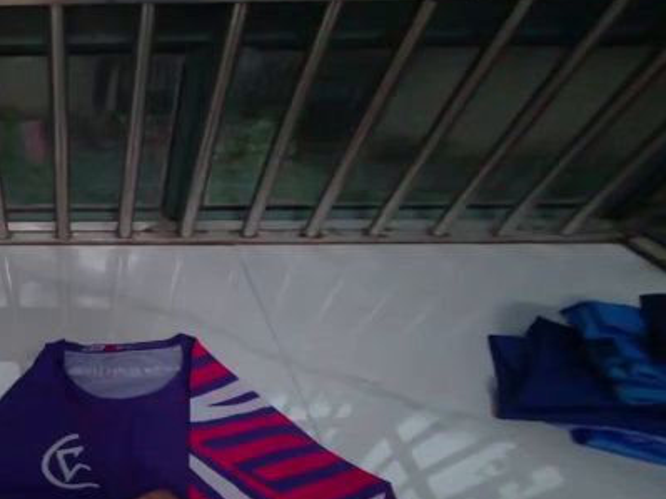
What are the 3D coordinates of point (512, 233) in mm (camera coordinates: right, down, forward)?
(257, -24, 1105)

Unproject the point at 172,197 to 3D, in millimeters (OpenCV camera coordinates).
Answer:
(-244, -124, 878)

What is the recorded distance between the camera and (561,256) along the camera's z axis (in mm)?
1176

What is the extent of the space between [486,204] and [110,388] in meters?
0.714

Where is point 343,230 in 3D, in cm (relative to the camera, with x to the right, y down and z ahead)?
(1.1, -4.1, 98.3)

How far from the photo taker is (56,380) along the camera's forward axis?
0.517 meters

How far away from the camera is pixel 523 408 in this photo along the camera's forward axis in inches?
27.55

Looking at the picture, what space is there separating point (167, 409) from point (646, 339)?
1.596ft

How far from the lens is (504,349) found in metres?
0.811

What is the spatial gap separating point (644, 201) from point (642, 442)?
2.088 ft

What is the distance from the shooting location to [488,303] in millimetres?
1243

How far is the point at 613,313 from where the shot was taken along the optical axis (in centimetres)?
75.7

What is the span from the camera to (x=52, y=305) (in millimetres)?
894

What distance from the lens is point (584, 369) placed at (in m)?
0.734

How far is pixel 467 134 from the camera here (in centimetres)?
90.2

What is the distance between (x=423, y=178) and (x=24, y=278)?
0.653 metres
